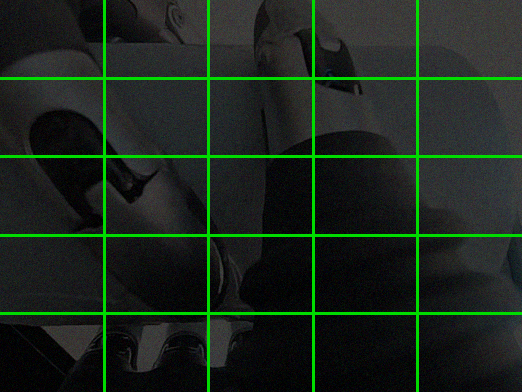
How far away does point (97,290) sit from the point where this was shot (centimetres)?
9.0 centimeters.
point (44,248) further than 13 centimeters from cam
No.
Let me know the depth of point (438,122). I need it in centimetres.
8.4 centimeters.
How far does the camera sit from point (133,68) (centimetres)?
8.6 centimeters.
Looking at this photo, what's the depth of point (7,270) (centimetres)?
8.9 centimeters.
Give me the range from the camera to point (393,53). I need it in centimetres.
8.6 centimeters.
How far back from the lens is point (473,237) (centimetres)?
8.5 centimeters.
